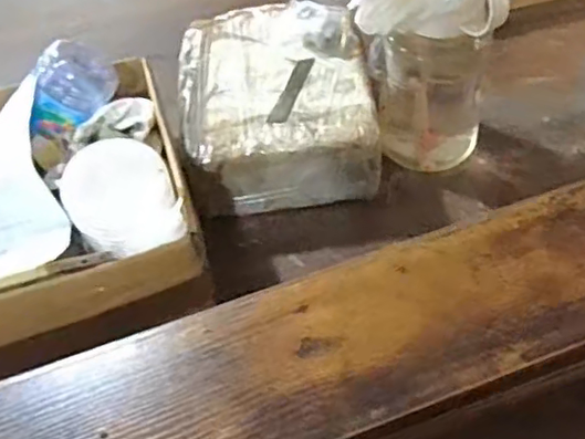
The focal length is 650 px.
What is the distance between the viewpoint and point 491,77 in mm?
797

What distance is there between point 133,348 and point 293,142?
0.249 metres

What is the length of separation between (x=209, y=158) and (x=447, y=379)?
12.49 inches

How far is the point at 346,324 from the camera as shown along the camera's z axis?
466 mm

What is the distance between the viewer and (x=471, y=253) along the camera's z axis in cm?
48.2

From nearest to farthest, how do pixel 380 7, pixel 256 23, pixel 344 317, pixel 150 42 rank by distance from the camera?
pixel 344 317 < pixel 380 7 < pixel 256 23 < pixel 150 42

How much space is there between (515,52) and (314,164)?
357 millimetres

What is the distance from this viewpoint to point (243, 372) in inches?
18.25

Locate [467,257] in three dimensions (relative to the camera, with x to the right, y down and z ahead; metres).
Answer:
(0.134, 0.028, 0.480)

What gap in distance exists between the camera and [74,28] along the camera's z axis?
0.897 meters

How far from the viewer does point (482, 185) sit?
2.302 feet

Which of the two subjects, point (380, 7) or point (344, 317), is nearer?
point (344, 317)

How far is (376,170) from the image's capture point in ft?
2.194

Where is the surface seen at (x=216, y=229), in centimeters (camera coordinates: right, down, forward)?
(-7.6, 0.9, 68.7)

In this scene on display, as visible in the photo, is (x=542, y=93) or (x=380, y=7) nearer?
(x=380, y=7)

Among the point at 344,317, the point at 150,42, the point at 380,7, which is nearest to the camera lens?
the point at 344,317

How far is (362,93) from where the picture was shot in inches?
26.10

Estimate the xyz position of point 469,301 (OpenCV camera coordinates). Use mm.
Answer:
(130, 59, 460)

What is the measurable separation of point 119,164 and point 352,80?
26.3cm

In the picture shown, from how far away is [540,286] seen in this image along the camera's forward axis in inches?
18.24

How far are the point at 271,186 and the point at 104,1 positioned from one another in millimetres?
452

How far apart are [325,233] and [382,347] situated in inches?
9.92
